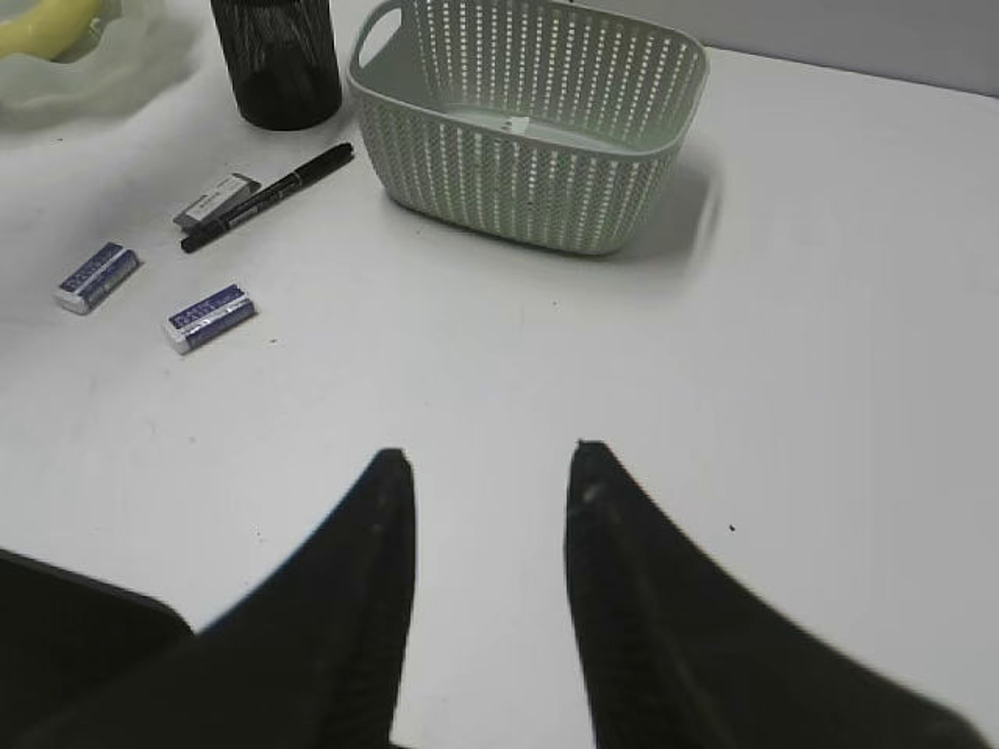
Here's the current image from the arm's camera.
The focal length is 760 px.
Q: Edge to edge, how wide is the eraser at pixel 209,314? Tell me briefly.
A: Approximately 0.8 inches.
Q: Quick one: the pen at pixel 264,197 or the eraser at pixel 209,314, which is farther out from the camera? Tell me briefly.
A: The pen lies farther out.
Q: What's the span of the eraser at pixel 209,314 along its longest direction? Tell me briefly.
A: Somewhere around 1.9 inches.
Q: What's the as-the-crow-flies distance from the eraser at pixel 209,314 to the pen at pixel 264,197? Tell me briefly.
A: About 4.2 inches.
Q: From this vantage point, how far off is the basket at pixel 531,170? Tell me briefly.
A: Somewhere near 16.9 inches.
